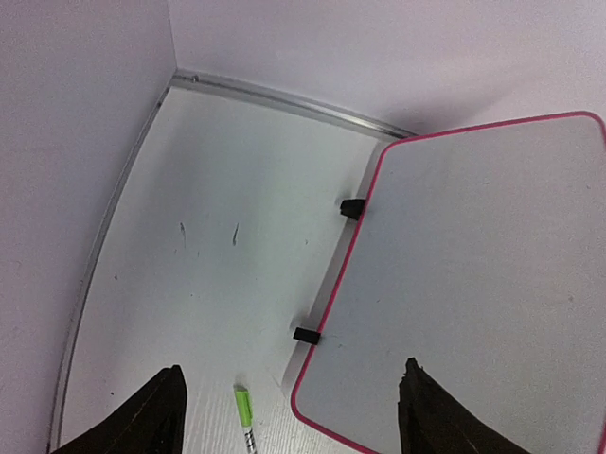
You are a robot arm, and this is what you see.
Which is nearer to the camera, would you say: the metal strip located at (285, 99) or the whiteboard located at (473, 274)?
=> the whiteboard
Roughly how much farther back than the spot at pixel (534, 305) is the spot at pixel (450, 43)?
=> 0.134 m
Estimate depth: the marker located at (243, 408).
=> 0.307 m
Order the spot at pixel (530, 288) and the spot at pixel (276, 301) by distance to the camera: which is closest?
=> the spot at pixel (530, 288)
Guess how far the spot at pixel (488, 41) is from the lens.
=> 0.288 m
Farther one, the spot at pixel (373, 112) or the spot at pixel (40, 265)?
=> the spot at pixel (373, 112)
